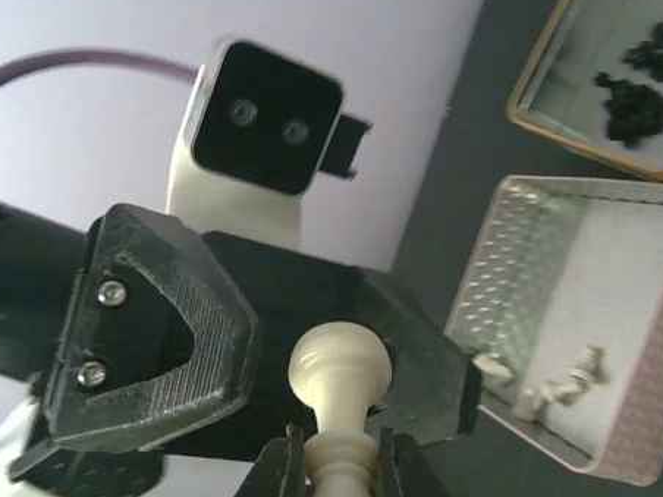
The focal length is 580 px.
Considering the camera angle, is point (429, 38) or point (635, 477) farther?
point (429, 38)

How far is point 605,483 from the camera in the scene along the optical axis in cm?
35.3

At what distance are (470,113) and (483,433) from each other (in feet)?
1.124

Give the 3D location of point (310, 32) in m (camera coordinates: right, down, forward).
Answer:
(-0.026, -0.257, 0.692)

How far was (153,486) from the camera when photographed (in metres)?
0.280

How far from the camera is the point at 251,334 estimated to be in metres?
0.105

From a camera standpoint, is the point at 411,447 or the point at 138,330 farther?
the point at 138,330

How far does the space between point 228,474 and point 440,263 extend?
0.401m

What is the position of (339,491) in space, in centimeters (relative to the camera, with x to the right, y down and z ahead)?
(0.1, 3.4, 7.8)

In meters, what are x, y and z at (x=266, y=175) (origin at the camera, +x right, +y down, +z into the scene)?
(-0.022, -0.024, 0.192)

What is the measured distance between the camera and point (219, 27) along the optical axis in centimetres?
65.7

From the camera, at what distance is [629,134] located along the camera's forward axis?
41.0 centimetres

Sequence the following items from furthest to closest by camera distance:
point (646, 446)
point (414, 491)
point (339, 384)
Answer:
1. point (646, 446)
2. point (339, 384)
3. point (414, 491)

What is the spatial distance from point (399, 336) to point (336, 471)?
0.077 m

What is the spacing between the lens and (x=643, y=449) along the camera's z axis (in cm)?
31.7

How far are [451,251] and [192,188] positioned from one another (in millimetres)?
431

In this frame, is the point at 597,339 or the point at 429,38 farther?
the point at 429,38

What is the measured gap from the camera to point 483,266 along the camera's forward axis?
465mm

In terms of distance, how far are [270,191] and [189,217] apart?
0.029m

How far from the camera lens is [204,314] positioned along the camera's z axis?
0.383ft

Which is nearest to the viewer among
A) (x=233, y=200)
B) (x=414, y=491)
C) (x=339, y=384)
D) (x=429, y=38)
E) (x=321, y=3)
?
(x=414, y=491)

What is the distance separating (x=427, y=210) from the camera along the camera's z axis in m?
0.655

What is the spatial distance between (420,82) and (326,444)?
2.346 feet
